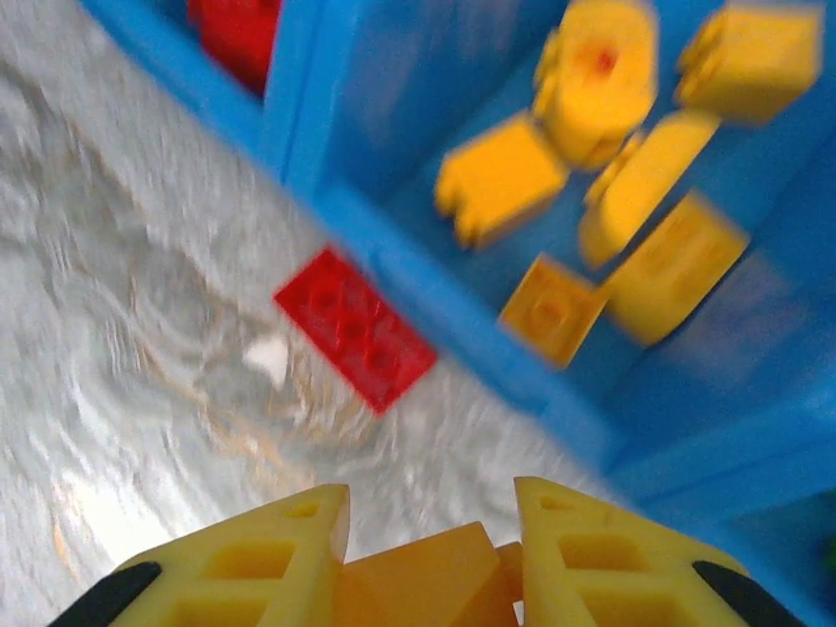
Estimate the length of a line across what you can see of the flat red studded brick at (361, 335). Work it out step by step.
Actual span ≈ 6.3 cm
Opposite edges: (301, 269), (409, 387)
Span in the image = √((409 − 301)² + (387 − 269)²) = 160 px
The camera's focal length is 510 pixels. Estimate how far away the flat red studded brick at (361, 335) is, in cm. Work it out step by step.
Distance = focal length × actual span / span in the image = 510 × 6.3 / 160 = 20.1 cm
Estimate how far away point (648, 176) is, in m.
0.194
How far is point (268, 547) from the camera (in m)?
0.071
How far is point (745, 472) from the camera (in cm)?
12.2
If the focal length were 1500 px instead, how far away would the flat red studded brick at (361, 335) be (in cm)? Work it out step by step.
Distance = focal length × actual span / span in the image = 1500 × 6.3 / 160 = 59.1 cm
